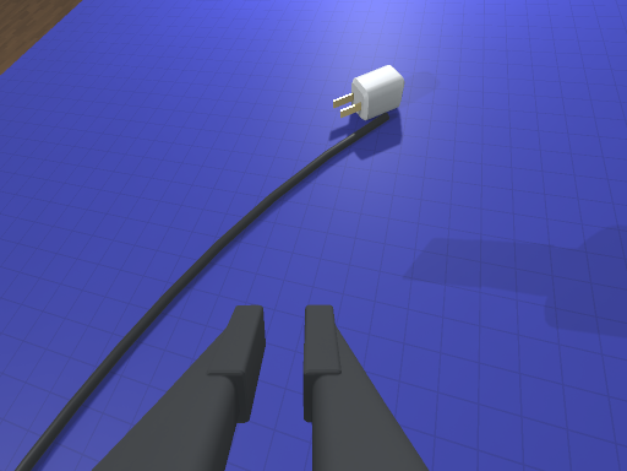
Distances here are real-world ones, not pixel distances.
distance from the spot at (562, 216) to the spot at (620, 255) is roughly 3 centimeters
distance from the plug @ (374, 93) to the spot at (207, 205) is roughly 15 centimeters
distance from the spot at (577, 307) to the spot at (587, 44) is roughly 24 centimeters
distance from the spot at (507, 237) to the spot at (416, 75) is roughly 16 centimeters
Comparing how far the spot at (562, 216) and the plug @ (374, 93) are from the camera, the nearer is the spot at (562, 216).
